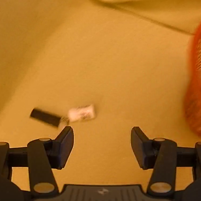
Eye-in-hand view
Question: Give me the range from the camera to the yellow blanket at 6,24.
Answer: approximately 31.2 centimeters

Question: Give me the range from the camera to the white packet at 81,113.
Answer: approximately 35.6 centimeters

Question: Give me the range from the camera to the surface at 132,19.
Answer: approximately 48.3 centimeters

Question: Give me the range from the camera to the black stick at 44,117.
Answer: approximately 36.2 centimeters

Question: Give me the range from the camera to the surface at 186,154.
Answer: approximately 9.3 centimeters

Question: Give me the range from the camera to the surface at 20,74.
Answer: approximately 39.7 centimeters

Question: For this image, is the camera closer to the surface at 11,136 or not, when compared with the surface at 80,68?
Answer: yes

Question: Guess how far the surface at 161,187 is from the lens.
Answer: approximately 6.4 centimeters

